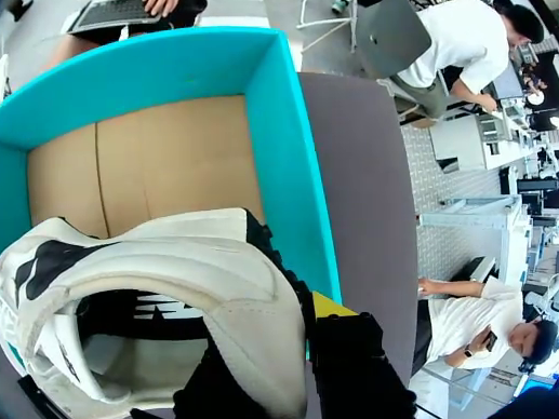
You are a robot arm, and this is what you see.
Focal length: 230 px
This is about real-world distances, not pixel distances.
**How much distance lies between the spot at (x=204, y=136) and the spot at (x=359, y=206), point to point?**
~26.4 centimeters

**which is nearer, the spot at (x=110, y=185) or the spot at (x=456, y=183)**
It's the spot at (x=110, y=185).

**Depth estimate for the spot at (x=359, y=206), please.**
Looks like 36.5 centimeters.

